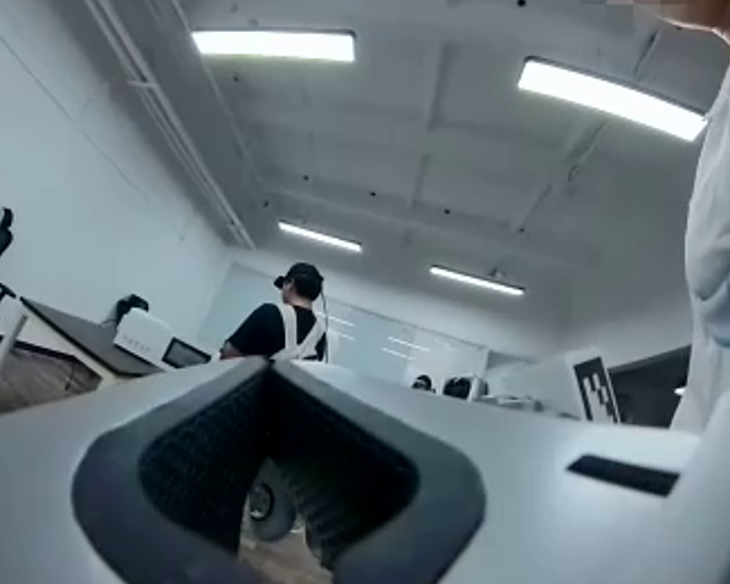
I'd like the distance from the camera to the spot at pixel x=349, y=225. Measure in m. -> approximately 5.387 m
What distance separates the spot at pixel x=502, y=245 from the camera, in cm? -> approximately 483.8 cm
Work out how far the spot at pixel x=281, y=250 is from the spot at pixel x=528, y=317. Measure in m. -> approximately 4.041 m
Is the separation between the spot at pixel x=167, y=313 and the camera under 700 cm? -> yes
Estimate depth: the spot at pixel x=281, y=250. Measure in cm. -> approximately 557.2 cm
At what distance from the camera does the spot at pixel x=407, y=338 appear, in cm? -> approximately 524.5 cm
